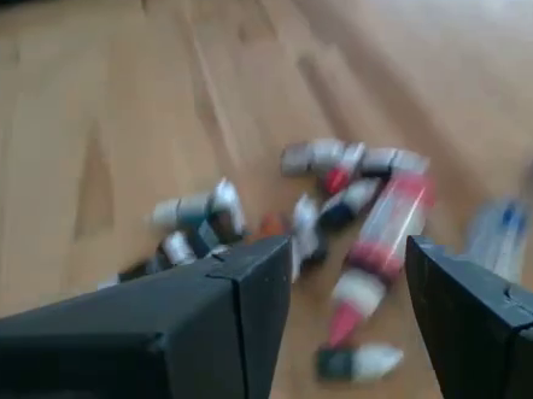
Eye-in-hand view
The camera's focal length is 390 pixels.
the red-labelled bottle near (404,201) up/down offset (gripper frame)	Down by 1.7 inches.
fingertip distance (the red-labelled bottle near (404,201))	6.0 inches.
